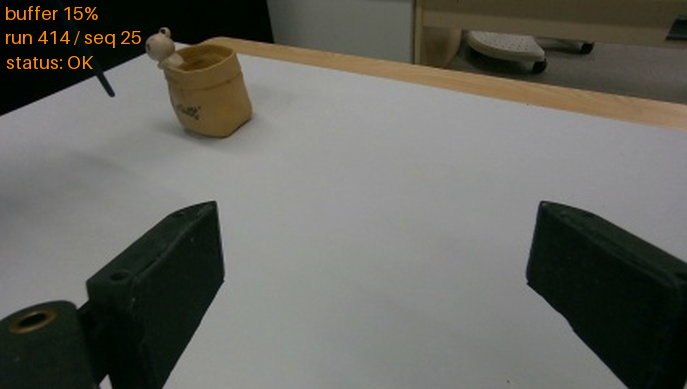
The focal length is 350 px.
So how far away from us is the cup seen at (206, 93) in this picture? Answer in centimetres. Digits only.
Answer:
34.4
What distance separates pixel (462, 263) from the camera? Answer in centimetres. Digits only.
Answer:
23.1
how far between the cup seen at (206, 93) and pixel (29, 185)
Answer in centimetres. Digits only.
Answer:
19.9
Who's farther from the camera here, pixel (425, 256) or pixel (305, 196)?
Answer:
pixel (305, 196)
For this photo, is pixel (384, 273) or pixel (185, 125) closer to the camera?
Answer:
pixel (384, 273)
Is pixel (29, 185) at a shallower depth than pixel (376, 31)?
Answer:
Yes
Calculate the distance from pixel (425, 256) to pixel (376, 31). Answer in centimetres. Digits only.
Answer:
143.8
